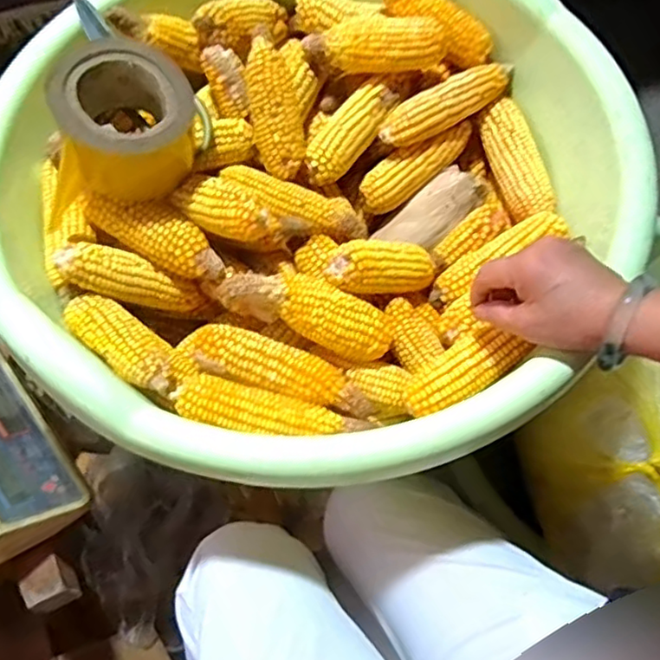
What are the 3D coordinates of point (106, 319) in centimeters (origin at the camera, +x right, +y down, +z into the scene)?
(-18.7, -0.8, 52.3)

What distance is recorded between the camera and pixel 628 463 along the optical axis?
0.631 m

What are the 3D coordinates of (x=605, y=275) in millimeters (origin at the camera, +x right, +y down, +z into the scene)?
(192, -38, 444)

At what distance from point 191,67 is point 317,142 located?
6.80 inches

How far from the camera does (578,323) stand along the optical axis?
423 mm

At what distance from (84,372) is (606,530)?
54.6 centimetres

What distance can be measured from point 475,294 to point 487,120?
0.855 ft

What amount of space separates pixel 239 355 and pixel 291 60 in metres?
0.307

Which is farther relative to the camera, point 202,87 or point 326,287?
point 202,87

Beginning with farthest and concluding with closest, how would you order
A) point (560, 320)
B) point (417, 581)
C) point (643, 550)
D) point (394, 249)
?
point (643, 550), point (394, 249), point (417, 581), point (560, 320)

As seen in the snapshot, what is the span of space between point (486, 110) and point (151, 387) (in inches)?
17.38

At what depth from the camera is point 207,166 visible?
60.6 cm

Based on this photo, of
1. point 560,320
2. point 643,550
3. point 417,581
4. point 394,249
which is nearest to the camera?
point 560,320

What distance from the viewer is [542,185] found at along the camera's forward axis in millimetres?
628

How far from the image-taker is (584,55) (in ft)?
1.966

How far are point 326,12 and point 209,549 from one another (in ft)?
1.745

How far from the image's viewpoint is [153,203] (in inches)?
22.38

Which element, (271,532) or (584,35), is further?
(584,35)

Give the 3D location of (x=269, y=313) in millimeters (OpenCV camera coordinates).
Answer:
(-54, -14, 564)

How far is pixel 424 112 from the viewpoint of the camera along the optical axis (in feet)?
2.034

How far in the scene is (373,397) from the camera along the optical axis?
559mm

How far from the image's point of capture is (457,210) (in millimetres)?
657

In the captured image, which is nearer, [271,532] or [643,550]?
[271,532]
